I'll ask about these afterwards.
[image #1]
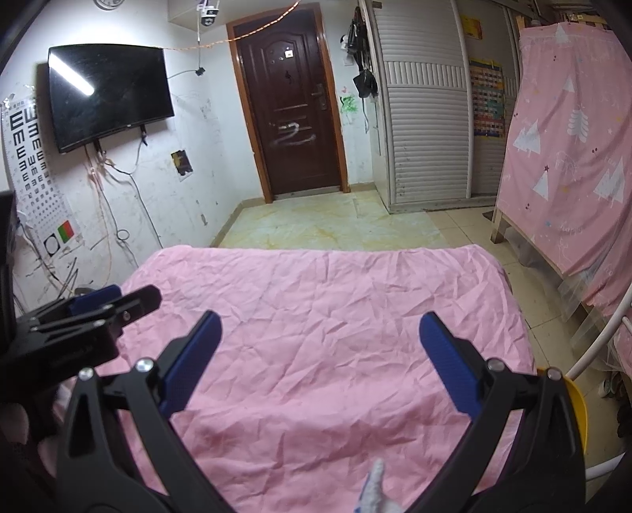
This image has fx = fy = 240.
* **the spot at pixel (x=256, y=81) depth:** 1.9 meters
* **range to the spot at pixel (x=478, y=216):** 1.7 meters
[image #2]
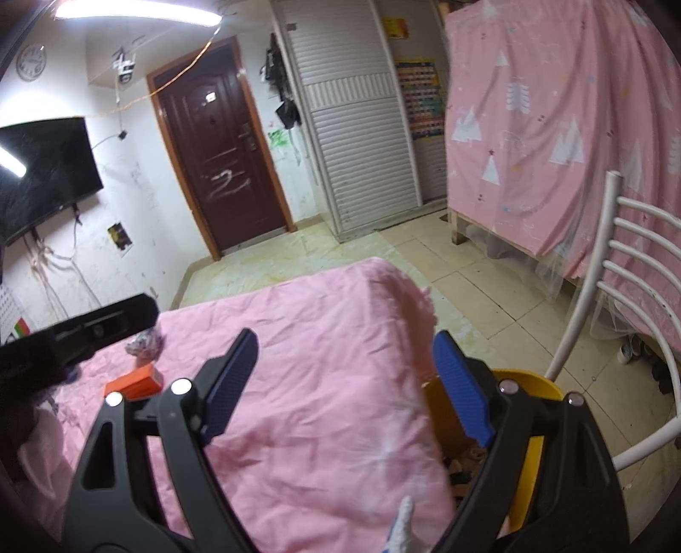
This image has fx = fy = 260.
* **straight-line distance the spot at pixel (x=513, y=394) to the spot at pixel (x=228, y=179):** 2.5 meters
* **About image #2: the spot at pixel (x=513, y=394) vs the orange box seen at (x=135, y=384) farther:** the orange box seen at (x=135, y=384)
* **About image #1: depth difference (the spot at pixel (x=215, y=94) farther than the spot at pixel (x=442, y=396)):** 1.7 meters
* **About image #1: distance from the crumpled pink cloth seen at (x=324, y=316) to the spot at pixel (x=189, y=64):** 2.3 meters
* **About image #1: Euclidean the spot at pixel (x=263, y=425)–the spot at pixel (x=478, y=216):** 2.1 meters
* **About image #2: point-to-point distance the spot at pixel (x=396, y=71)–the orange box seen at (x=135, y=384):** 2.1 meters
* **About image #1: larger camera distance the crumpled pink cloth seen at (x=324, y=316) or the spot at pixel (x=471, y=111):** the spot at pixel (x=471, y=111)
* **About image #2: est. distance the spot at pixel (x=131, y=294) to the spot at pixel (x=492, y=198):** 2.2 meters
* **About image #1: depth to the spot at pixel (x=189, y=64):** 1.4 meters
